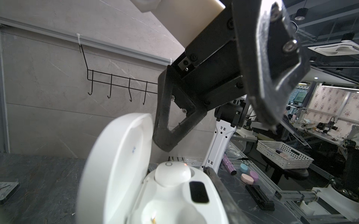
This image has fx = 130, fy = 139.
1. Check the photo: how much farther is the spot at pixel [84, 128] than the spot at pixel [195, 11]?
0.487 meters
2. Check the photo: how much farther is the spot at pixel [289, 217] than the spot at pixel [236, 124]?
0.148 meters
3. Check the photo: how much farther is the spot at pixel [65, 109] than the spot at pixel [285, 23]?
0.480 meters
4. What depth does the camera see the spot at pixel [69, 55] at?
0.506 meters
